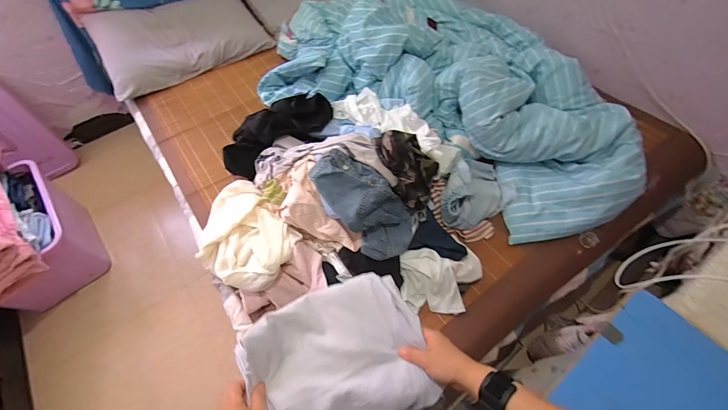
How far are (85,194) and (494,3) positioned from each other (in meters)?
2.180

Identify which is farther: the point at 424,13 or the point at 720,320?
the point at 424,13

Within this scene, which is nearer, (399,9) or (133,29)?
(399,9)

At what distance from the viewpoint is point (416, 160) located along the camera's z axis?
3.067ft

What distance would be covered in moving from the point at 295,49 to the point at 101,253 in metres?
1.256

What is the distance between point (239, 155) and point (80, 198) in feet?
3.770

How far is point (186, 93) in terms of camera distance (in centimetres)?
134.8

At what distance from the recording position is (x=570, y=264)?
97.7cm

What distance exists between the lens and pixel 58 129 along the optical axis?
5.276 ft

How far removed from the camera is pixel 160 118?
1.266 metres

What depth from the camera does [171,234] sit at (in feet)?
4.869

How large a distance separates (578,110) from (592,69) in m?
0.367

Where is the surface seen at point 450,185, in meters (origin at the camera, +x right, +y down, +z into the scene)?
(0.265, -0.059, 0.978)

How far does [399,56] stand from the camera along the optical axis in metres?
1.113

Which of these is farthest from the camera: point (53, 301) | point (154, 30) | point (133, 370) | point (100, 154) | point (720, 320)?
point (100, 154)

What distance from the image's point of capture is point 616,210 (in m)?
0.936

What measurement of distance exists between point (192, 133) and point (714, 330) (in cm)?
149.8

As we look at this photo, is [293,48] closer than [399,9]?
No

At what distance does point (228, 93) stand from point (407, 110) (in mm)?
794

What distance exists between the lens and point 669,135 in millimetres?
1116

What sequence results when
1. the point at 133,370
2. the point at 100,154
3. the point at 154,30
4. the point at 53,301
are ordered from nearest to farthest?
the point at 133,370 < the point at 53,301 < the point at 154,30 < the point at 100,154

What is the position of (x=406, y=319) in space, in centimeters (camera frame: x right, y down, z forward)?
(6.9, 18.5, 51.3)

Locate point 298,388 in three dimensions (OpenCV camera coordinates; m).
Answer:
(-0.100, 0.278, 0.479)
